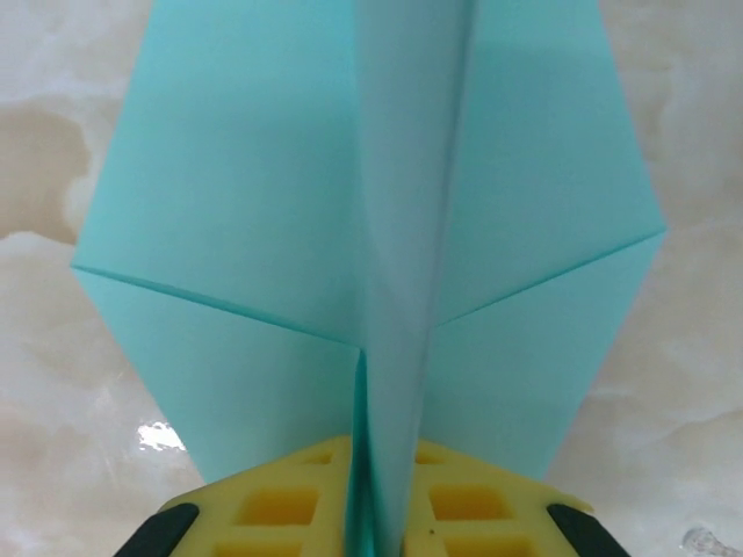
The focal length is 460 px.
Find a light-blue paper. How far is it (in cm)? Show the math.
Pixel: (285, 200)
Edge pixels: (76, 269), (646, 269)
Apparent span = 646 - 76 = 570 px
Physical span ≈ 10.7 cm
Distance from the camera = focal length * physical span / apparent span = 460 * 10.7 / 570 = 8.6 cm
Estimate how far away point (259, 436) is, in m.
0.089
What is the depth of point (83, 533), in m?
0.096
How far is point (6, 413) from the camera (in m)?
0.092
